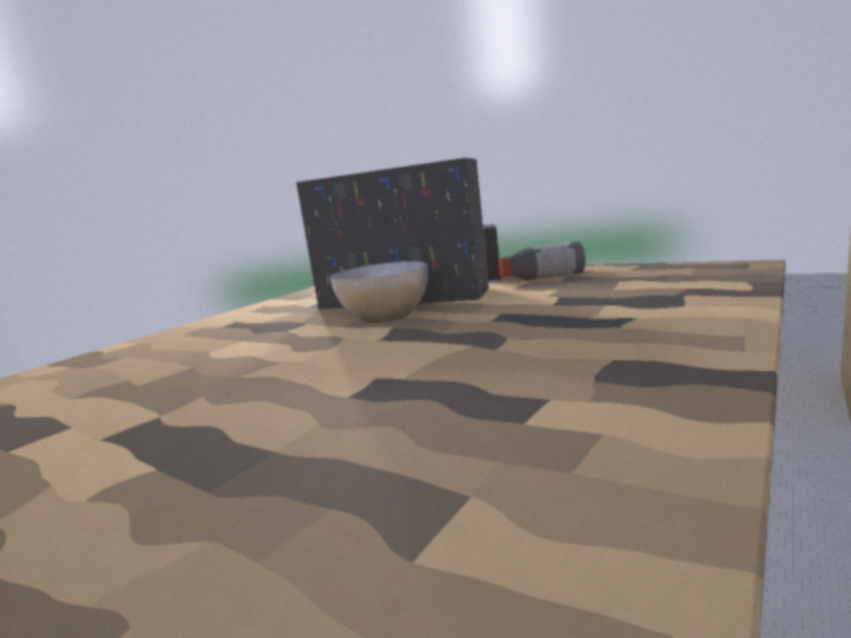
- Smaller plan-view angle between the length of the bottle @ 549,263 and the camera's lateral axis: 5 deg
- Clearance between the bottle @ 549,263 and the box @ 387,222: 2.8 cm
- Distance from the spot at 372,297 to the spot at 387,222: 14.7 cm
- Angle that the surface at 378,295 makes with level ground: 73 deg
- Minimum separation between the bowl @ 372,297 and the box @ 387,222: 0.6 cm
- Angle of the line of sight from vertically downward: 77 deg
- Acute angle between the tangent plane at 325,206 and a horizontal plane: 90 deg
